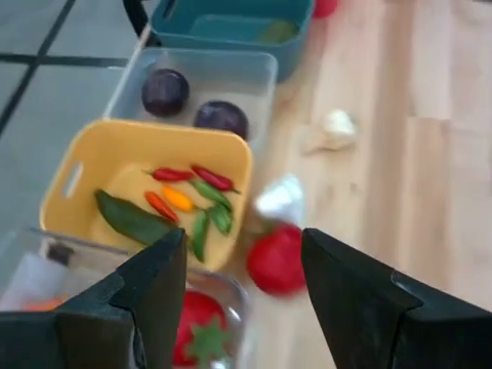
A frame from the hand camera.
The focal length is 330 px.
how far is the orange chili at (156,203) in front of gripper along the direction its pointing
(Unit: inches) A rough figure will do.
The approach depth from the fingertips to the orange chili at (156,203) is about 11in.

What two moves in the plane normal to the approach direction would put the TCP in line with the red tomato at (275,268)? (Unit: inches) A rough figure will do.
Aiming the tool tip at the red tomato at (275,268) without moving forward requires 2in to the right and 4in down.

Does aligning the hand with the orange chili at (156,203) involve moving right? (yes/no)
No

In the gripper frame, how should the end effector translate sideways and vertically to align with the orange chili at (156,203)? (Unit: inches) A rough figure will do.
To line the gripper up with the orange chili at (156,203) in its own frame, it should move 3in to the left and 4in down.

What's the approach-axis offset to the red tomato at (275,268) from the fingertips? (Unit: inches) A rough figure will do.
Only counting the approach direction, the red tomato at (275,268) is forward of the fingertip plane by 6in.

